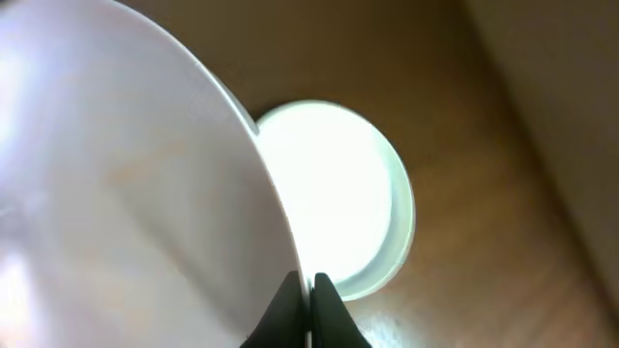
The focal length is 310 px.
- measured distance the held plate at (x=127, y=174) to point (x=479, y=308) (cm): 41.8
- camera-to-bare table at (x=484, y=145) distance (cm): 49.7
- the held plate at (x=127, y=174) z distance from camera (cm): 12.1
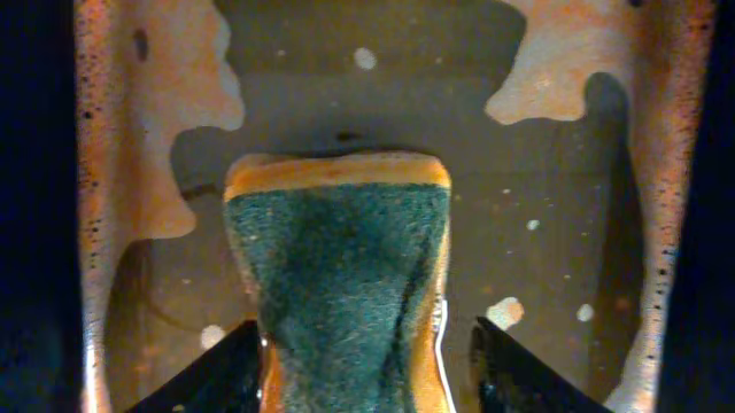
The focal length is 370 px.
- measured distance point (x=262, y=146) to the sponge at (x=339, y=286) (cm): 5.0
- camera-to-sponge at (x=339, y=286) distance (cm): 8.6
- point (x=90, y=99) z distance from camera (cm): 10.6
